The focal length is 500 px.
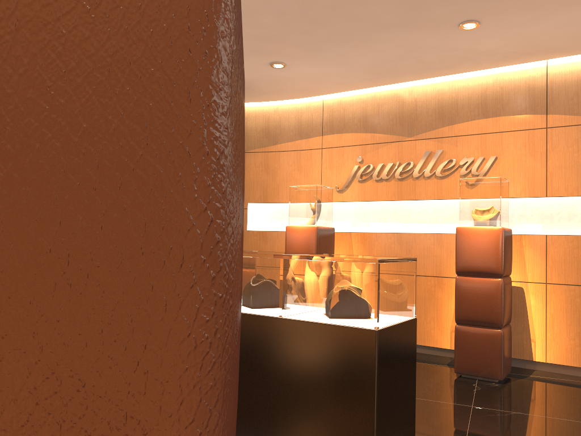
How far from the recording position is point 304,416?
2.85 meters

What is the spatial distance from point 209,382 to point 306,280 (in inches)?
104

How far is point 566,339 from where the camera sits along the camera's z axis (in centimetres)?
521

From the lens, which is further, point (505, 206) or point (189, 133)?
point (505, 206)

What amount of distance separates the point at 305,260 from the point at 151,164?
2.68 metres

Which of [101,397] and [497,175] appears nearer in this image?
[101,397]

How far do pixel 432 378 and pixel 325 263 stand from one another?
2736mm

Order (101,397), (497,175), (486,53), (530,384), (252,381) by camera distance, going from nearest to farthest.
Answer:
(101,397)
(252,381)
(530,384)
(486,53)
(497,175)

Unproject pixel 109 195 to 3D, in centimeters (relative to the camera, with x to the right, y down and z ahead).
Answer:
(-9, -1, 25)

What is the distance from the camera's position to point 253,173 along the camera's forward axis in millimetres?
7366

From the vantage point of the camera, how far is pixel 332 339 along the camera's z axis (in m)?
2.79

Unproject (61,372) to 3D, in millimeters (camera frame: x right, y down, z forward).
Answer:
(-110, 74, 242)

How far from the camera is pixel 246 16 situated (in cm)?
452

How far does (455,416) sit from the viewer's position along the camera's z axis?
151 inches

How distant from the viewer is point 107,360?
0.25m

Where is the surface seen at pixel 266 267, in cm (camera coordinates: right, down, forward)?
(-15, 30, 307)

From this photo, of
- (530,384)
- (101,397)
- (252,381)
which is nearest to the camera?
(101,397)

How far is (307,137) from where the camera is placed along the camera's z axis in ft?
23.2

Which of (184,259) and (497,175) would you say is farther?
(497,175)

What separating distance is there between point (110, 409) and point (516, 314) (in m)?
5.90

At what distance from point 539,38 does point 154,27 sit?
543 centimetres

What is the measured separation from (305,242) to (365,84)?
215 centimetres

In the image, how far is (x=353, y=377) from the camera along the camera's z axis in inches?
106
